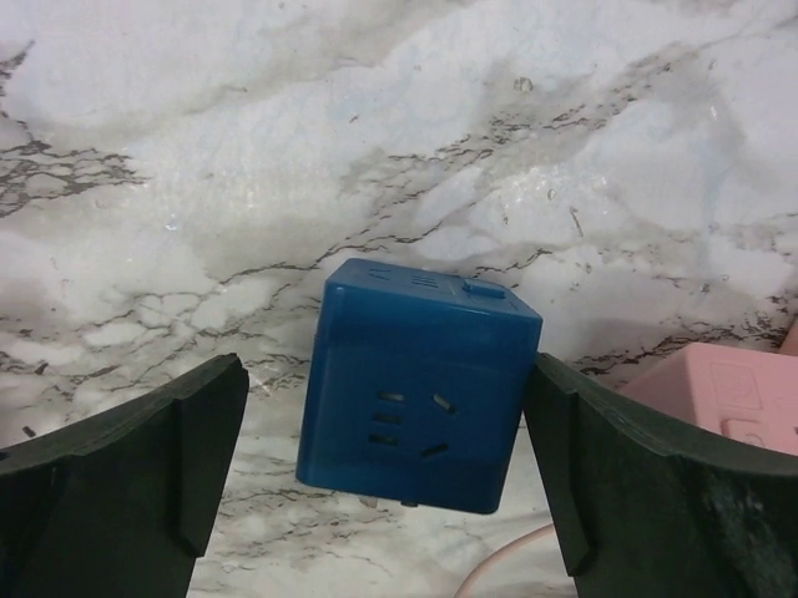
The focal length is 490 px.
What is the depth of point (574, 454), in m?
0.11
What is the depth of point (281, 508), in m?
0.20
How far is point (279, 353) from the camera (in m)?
0.19
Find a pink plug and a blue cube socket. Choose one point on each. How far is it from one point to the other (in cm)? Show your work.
Pink plug: at (736, 393), depth ~ 13.4 cm
Blue cube socket: at (425, 354), depth ~ 12.8 cm
Gap across the image ~ 8.7 cm
Depth gap = 13.4 - 12.8 = 0.6 cm
Distance = sqrt(gap across the image**2 + depth gap**2) = sqrt(8.7**2 + 0.6**2) = 8.7 cm
